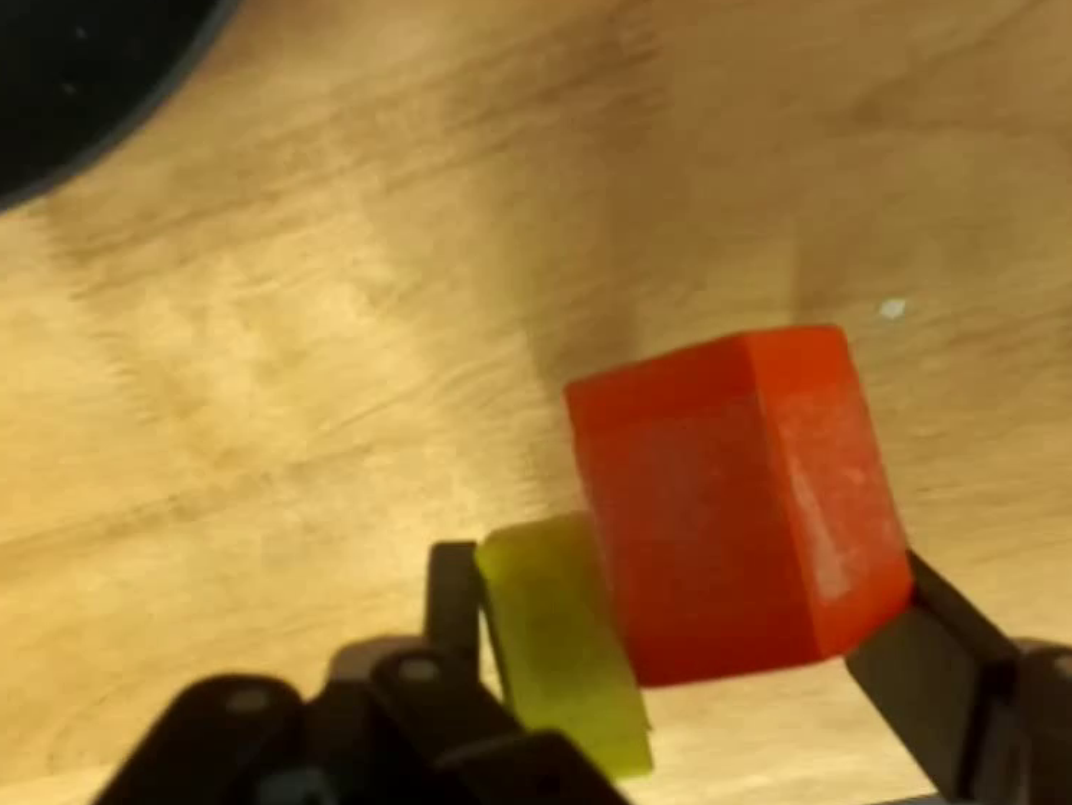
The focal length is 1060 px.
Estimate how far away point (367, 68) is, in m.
0.208
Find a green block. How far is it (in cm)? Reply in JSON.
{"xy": [564, 666], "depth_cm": 15.6}
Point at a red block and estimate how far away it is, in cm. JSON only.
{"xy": [724, 432], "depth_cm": 14.0}
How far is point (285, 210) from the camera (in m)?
0.223
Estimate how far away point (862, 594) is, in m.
0.145
